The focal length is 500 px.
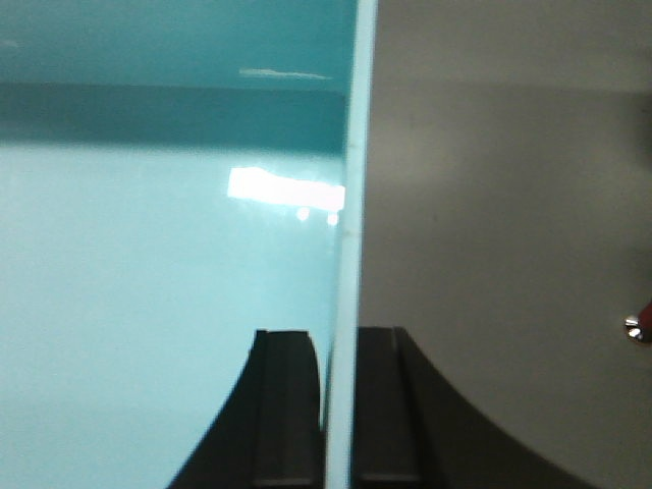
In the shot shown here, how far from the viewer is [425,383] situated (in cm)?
9.0

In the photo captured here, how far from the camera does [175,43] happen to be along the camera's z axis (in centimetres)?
21.4

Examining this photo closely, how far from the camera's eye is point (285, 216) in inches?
8.27

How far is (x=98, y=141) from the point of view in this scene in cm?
21.8

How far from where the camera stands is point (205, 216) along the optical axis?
8.21 inches

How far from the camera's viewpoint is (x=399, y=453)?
7.9 centimetres

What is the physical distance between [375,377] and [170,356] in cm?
13.4

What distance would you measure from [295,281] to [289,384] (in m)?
0.116

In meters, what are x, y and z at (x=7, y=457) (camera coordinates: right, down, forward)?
(-0.123, 0.089, 0.196)

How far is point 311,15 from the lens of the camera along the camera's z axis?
19.7 cm

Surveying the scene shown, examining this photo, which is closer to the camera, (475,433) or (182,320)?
(475,433)

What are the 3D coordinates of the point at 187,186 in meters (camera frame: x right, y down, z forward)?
(-0.057, -0.017, 0.211)

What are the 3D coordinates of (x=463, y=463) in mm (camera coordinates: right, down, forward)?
(18, 31, 68)

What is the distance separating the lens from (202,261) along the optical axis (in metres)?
0.207

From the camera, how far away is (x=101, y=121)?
0.223m

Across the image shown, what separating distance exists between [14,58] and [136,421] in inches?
6.51

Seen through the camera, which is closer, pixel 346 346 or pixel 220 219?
pixel 346 346

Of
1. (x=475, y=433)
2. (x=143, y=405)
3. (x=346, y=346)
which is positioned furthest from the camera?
(x=143, y=405)

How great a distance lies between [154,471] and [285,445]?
14.9cm

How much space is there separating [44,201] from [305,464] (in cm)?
18.2

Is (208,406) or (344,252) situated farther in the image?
(208,406)

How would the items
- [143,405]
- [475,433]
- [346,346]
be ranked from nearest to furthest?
[475,433] < [346,346] < [143,405]

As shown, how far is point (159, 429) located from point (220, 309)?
0.170ft
